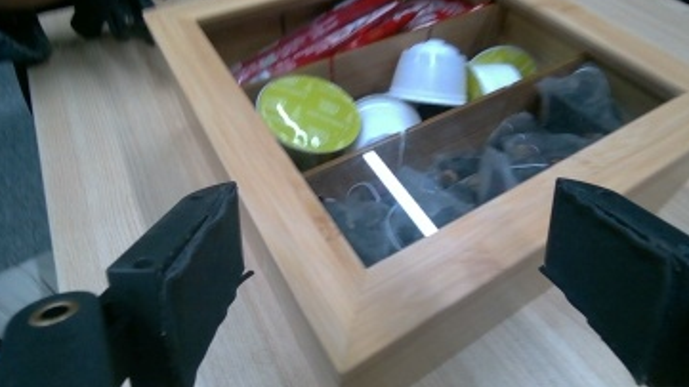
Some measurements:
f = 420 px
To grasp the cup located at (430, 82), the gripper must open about 3.8 cm.
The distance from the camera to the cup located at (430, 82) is 23.2 cm.
